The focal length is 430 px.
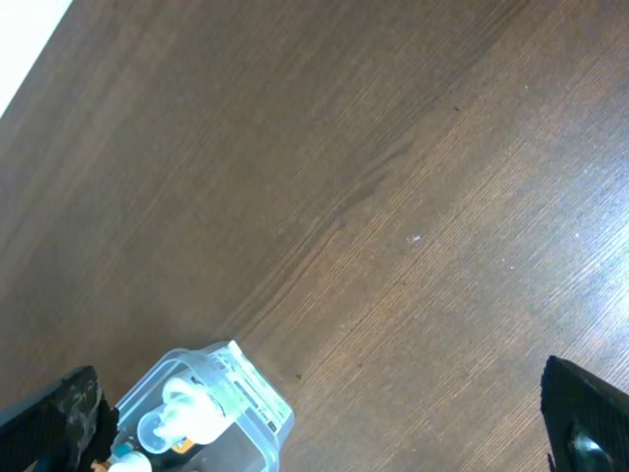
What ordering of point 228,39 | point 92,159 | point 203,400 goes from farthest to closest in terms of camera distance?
point 92,159, point 228,39, point 203,400

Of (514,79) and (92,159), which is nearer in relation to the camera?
(514,79)

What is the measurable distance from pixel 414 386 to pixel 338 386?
72 millimetres

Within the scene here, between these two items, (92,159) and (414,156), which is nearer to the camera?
(414,156)

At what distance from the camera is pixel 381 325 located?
406mm

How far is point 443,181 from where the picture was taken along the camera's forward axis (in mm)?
393

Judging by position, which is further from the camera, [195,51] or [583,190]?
[195,51]

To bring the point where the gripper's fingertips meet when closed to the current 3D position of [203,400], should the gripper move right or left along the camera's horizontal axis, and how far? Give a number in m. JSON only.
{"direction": "left", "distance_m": 0.088}

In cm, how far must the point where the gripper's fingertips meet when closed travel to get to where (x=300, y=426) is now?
36.5

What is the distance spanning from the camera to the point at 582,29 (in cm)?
36.6

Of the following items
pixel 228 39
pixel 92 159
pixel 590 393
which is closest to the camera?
pixel 590 393

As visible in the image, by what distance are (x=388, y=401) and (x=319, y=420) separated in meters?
0.072

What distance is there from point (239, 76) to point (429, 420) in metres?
0.387

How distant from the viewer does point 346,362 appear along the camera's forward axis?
41.4 cm

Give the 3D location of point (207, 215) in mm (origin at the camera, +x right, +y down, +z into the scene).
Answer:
(-113, -21, 449)

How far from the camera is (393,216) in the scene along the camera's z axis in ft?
1.325

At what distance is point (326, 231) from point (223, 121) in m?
0.161

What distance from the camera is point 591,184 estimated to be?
0.365 metres

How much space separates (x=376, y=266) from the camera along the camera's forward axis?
1.336 ft

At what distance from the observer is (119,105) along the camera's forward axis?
47.5cm

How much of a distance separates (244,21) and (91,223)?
0.929ft

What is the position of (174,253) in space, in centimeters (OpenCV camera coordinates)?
(-15.2, 1.9, 45.8)

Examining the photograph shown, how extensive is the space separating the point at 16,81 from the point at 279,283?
1.351ft

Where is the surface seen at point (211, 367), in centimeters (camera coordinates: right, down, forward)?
(-8.9, 11.4, 36.6)

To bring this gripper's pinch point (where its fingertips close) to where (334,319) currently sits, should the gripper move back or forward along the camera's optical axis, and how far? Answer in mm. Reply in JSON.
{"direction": "forward", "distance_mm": 321}

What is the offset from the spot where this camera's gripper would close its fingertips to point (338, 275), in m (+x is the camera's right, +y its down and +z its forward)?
(0.026, 0.004, 0.321)

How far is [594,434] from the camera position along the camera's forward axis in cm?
7.2
